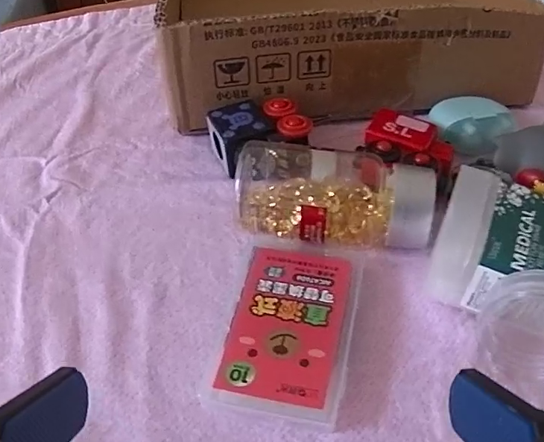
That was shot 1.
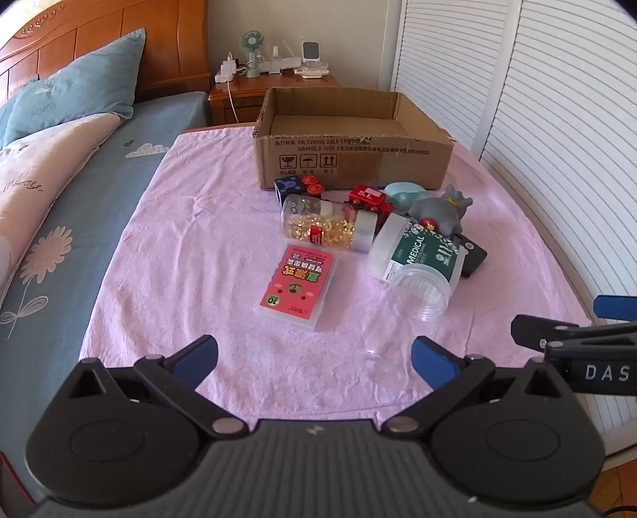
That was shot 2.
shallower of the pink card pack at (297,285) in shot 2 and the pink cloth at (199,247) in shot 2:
The pink card pack.
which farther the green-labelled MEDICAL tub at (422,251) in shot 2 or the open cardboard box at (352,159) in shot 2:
The open cardboard box.
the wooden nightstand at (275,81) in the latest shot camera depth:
94.5 cm.
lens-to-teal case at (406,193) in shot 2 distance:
33.9 cm.
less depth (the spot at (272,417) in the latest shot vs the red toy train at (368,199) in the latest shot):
The spot at (272,417) in the latest shot.
